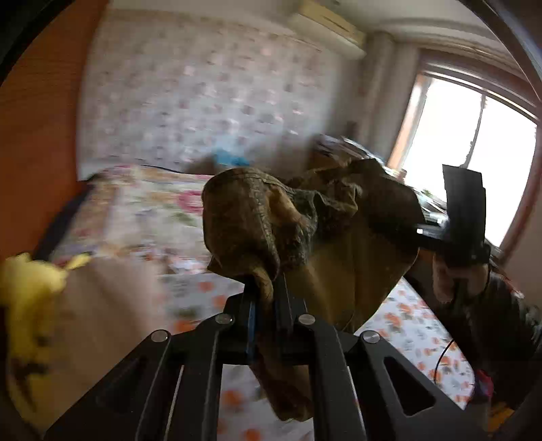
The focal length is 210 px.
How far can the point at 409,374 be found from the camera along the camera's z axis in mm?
41

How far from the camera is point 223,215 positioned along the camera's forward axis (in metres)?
0.101

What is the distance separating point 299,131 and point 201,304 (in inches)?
81.72

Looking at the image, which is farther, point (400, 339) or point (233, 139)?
point (233, 139)

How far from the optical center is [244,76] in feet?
4.833

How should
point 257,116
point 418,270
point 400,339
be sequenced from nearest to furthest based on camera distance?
point 400,339
point 418,270
point 257,116

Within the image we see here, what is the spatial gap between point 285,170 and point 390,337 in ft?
6.746

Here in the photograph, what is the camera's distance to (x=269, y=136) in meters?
1.906

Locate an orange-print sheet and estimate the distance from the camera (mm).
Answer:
[406,322], 332 mm

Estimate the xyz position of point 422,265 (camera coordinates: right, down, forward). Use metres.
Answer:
(1.153, 0.263, 1.217)

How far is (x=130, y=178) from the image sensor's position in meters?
0.946

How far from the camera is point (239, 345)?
0.065 metres

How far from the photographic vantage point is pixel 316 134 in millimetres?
2054

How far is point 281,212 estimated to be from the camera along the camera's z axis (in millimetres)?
113

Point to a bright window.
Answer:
[474, 149]

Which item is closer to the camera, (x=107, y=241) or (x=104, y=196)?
(x=107, y=241)

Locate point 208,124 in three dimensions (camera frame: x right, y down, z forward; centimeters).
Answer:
(-51.0, -92.8, 164.4)

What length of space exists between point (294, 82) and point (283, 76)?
0.407 feet

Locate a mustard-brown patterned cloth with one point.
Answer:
(305,223)

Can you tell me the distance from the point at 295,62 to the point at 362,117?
871 millimetres
